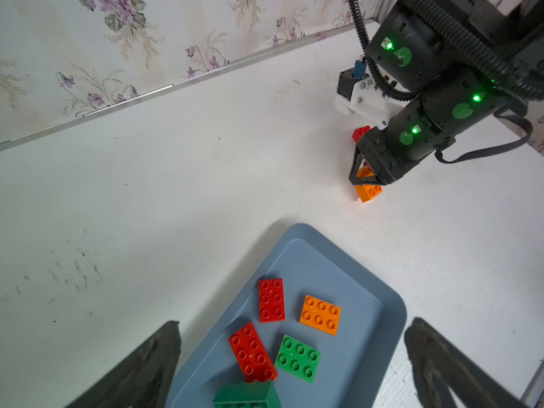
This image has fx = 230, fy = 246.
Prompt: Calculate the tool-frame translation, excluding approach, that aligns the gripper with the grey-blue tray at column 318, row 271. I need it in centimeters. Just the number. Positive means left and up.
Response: -3, -15

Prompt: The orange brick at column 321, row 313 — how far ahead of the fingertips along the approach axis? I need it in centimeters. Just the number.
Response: 14

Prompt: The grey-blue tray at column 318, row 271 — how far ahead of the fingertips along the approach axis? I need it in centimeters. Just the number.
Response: 20

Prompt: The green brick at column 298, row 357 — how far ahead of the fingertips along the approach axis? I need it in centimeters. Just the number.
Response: 10

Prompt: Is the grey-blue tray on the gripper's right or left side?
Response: right

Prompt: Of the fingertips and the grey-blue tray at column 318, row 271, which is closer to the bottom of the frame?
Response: The fingertips.

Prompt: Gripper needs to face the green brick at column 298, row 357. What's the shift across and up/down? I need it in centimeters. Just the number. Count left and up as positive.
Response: 0, -19

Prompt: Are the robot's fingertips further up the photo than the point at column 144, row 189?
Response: No.

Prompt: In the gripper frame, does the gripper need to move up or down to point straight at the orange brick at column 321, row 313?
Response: down

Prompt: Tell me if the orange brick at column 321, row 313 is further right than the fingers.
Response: Yes.

